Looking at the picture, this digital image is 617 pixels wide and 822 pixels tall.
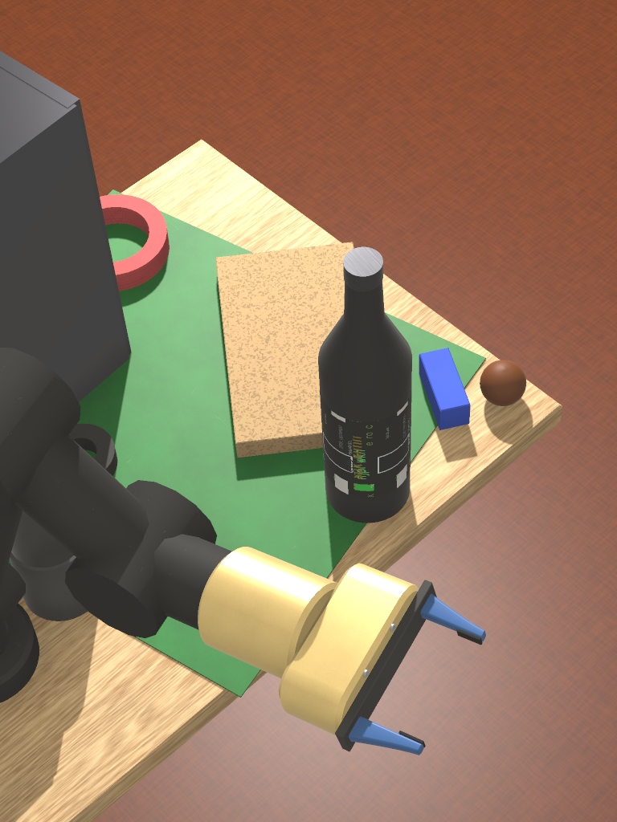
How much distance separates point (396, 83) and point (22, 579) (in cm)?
192.9

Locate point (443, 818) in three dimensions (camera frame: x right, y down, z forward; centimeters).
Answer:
(18.2, 55.1, 217.1)

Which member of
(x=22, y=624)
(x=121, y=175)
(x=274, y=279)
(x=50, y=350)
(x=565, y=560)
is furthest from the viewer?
(x=121, y=175)

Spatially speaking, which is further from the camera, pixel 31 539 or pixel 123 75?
pixel 123 75

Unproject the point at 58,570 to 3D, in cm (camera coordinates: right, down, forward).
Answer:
(-20.4, 13.0, 131.2)

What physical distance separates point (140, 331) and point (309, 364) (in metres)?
0.18

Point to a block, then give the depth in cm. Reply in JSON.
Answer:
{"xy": [444, 388], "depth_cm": 147.0}

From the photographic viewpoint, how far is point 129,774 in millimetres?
1291

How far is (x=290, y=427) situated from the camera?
1.46m

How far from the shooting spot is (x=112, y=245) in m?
1.64

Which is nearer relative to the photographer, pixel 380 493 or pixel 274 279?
pixel 380 493

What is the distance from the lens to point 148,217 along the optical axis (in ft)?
5.33

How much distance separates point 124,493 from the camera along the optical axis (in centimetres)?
104.6

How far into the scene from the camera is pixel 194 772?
2225 mm

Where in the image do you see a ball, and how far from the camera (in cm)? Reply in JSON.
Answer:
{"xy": [503, 383], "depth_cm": 146.4}

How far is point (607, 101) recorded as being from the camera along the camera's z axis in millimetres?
3003

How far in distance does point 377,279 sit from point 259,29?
6.805ft

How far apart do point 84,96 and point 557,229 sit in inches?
37.15

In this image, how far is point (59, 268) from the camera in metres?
1.38
